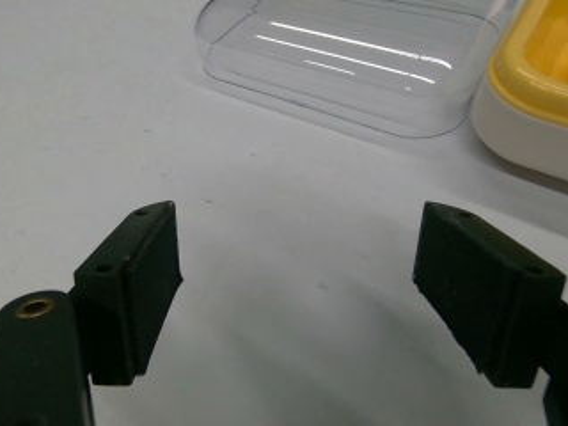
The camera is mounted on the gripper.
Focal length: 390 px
point-to-point distance the spot at pixel (350, 105)–the lid at (350, 61) (cm): 3.2
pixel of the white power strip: White power strip not found
